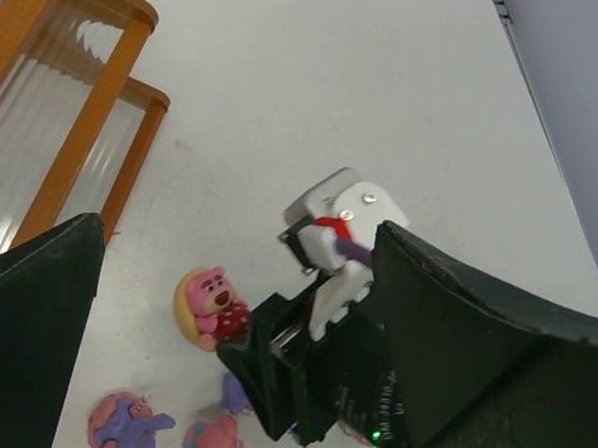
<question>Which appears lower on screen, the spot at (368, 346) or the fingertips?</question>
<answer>the spot at (368, 346)</answer>
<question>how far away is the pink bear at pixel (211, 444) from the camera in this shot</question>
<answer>454 mm</answer>
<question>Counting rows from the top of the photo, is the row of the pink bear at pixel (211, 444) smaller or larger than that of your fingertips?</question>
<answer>larger</answer>
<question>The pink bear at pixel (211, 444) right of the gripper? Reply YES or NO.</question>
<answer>NO</answer>
